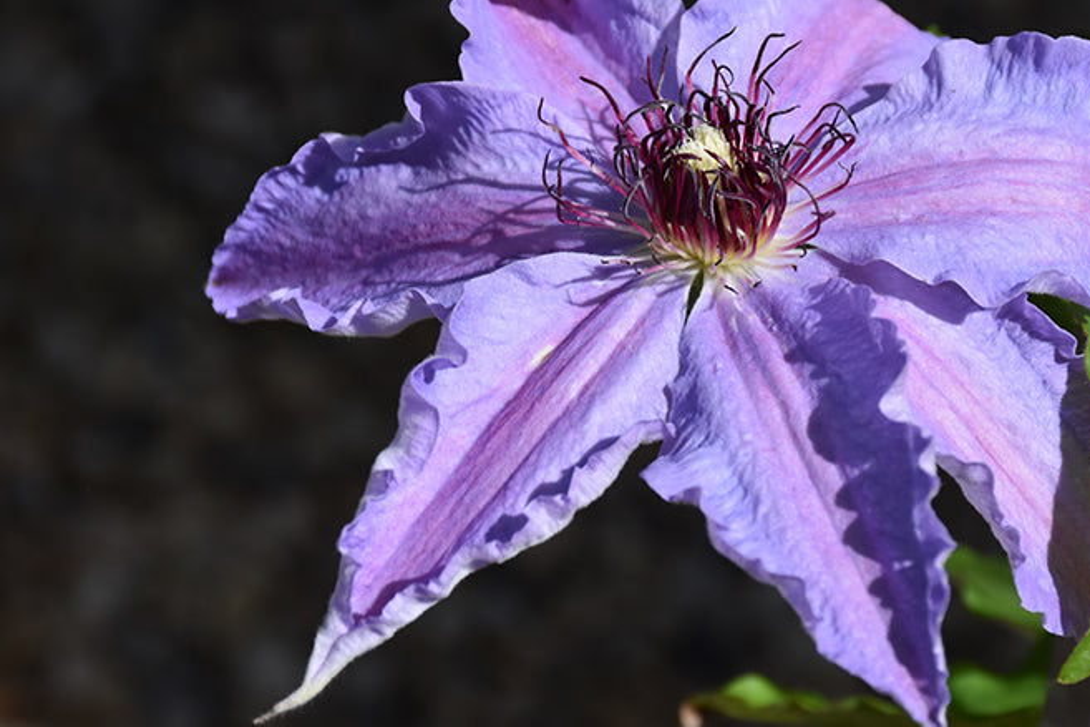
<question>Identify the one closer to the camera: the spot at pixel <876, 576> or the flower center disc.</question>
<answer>spot at pixel <876, 576></answer>
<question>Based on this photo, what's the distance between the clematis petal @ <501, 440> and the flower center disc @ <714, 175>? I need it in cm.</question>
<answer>5.2</answer>
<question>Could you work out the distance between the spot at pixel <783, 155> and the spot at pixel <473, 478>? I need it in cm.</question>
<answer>6.5</answer>
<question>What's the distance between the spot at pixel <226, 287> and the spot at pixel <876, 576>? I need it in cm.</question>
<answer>9.7</answer>
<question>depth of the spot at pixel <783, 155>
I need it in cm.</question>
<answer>31.5</answer>
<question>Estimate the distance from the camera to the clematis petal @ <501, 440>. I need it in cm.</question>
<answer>29.0</answer>
